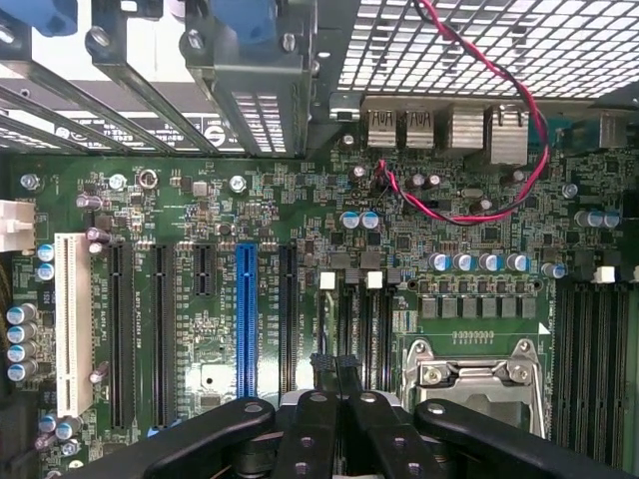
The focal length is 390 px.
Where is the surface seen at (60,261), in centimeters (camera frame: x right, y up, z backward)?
(-11.8, -0.8, -17.8)

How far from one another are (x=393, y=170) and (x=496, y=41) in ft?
0.288

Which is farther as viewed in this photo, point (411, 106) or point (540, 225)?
point (540, 225)

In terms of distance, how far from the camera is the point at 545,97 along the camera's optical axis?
6.40 inches

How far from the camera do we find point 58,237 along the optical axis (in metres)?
0.178

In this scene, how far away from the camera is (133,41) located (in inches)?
3.41

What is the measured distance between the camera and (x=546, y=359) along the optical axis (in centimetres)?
20.6

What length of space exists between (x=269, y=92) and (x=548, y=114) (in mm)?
144

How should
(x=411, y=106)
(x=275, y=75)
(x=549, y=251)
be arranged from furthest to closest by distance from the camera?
(x=549, y=251) → (x=411, y=106) → (x=275, y=75)

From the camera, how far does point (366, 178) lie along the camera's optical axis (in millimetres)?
197

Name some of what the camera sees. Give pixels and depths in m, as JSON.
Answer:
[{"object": "CPU socket", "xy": [474, 375], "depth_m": 0.198}]

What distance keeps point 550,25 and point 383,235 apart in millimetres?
113

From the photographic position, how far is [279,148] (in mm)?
174

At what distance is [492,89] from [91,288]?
20.2 cm

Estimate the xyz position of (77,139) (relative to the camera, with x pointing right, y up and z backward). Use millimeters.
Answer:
(-100, 44, -162)

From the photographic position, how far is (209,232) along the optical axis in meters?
0.194

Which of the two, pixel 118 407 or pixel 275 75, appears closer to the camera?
pixel 275 75

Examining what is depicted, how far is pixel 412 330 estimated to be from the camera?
201 millimetres
